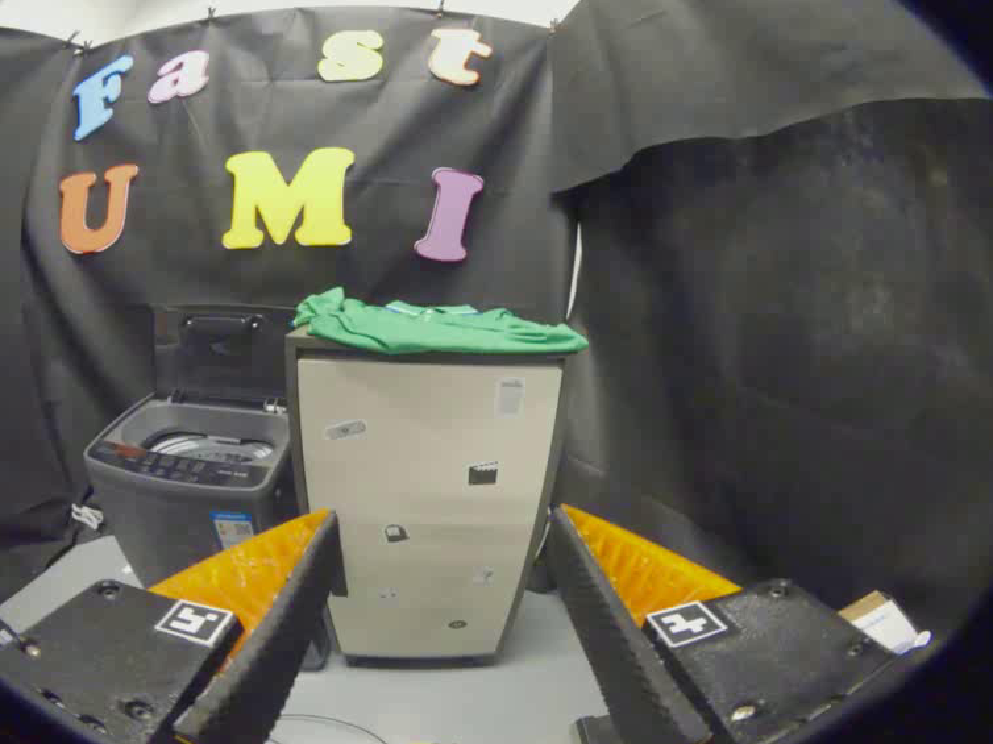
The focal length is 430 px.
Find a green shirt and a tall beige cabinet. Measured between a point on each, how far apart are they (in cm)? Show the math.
Green shirt: at (435, 325), depth ≈ 57.0 cm
Tall beige cabinet: at (431, 503), depth ≈ 58.0 cm
Difference across the image ≈ 29.4 cm
Depth difference = 58.0 - 57.0 = 1.0 cm
Straight-line distance = √(difference across the image² + depth difference²) = √(29.4² + 1.0²) = 29.4 cm
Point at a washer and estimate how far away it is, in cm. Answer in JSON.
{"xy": [191, 483], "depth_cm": 50.8}
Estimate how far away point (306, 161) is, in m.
0.980
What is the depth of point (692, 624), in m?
0.064
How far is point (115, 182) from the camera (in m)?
0.859
